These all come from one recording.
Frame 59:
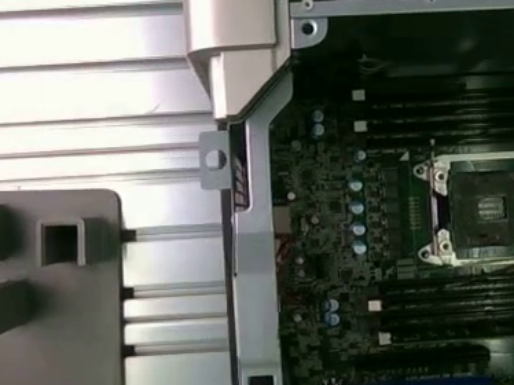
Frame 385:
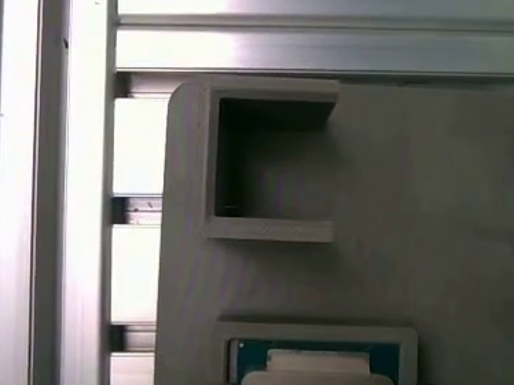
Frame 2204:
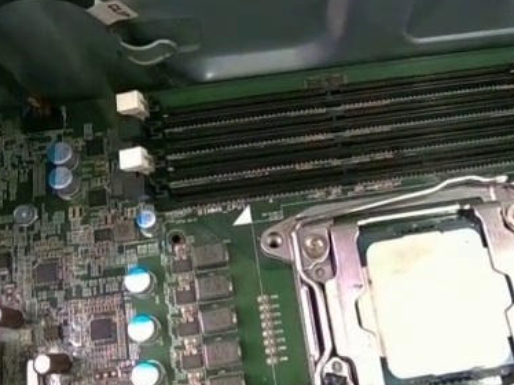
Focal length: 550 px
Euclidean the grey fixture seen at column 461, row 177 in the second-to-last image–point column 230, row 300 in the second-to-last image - 8.0 centimetres
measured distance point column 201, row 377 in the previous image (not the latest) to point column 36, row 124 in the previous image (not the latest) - 9.4 centimetres
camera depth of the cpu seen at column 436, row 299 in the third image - 16.9 centimetres
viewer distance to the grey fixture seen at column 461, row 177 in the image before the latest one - 16.5 centimetres
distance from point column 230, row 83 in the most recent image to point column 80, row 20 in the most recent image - 5.9 centimetres
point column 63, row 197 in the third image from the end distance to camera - 38.0 centimetres
